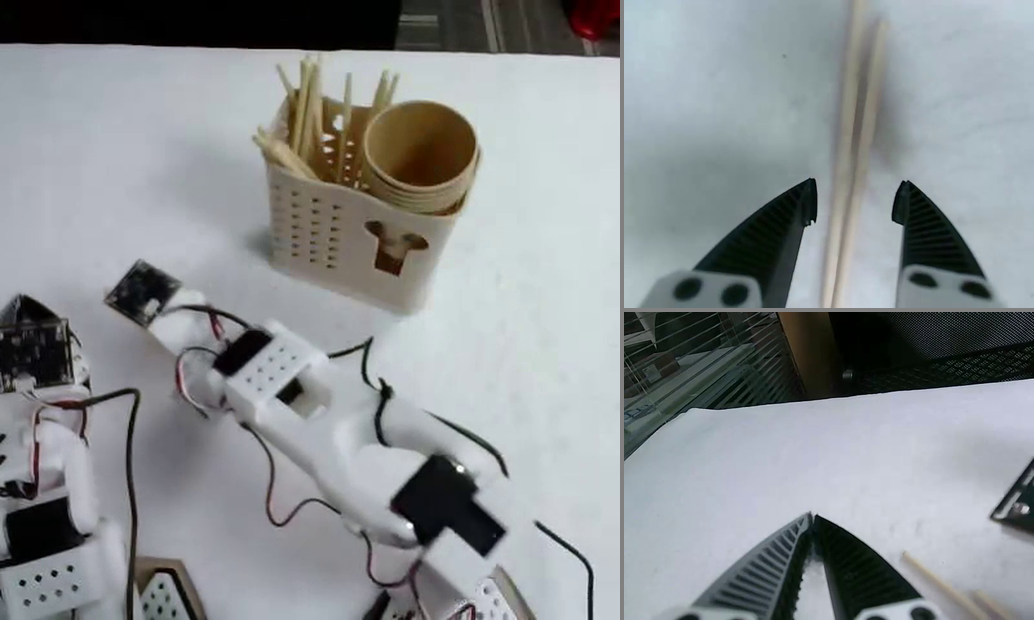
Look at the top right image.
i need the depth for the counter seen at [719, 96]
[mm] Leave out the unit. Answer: 141
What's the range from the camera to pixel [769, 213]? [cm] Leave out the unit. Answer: 10.9
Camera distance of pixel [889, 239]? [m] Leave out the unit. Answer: 0.154
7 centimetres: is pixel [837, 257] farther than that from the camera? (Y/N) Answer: Y.
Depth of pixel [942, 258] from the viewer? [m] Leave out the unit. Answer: 0.088
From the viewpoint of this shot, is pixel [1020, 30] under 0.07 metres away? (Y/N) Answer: N.
